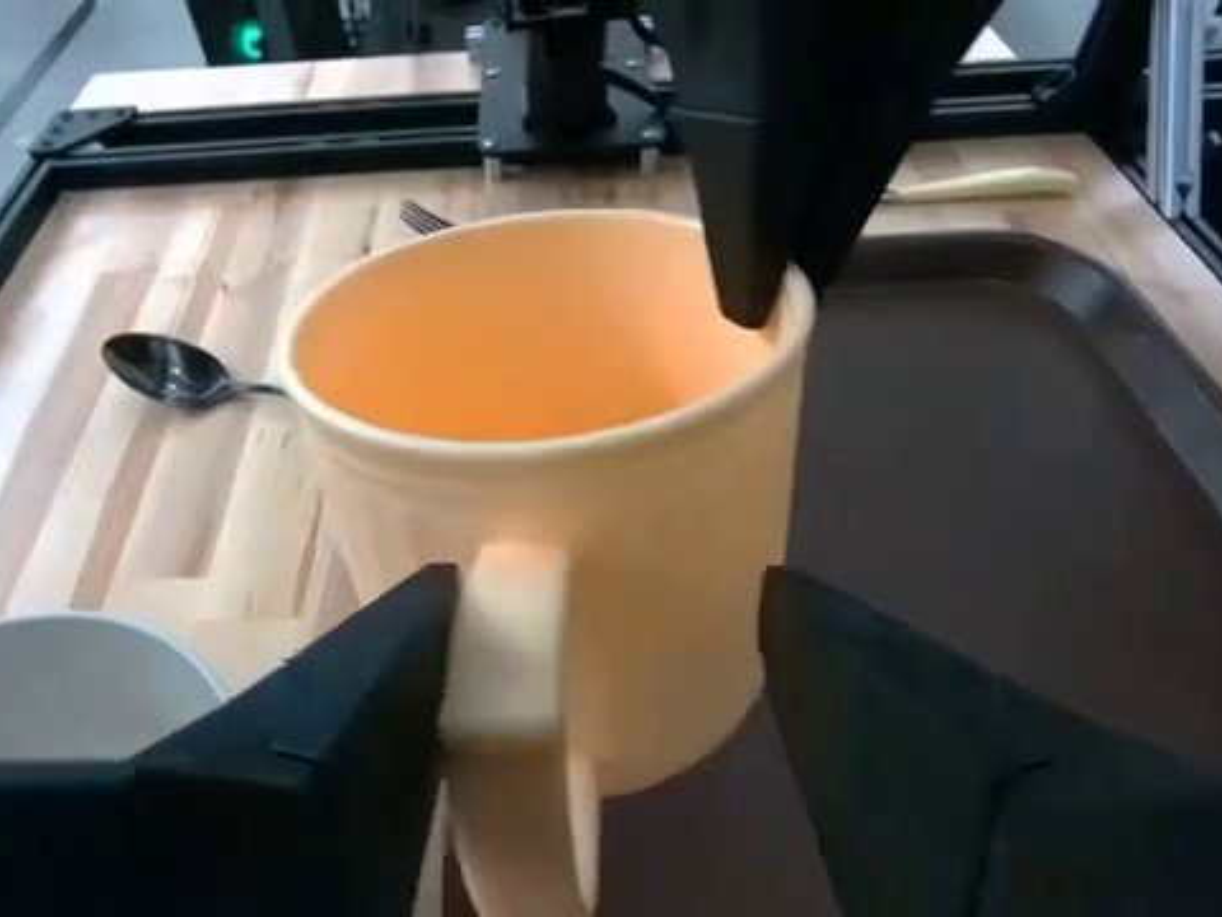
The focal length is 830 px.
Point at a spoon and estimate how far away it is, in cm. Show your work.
Location: (182, 373)
Edges: (180, 408), (203, 348)
Span in the image = √((203 − 180)² + (408 − 348)²) = 64 px
Actual span ≈ 3.6 cm
Distance = focal length × actual span / span in the image = 830 × 3.6 / 64 = 46.7 cm
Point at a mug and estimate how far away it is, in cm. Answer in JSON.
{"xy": [568, 485], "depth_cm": 10.5}
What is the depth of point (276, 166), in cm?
57.9
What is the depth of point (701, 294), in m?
0.16
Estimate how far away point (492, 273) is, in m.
0.17
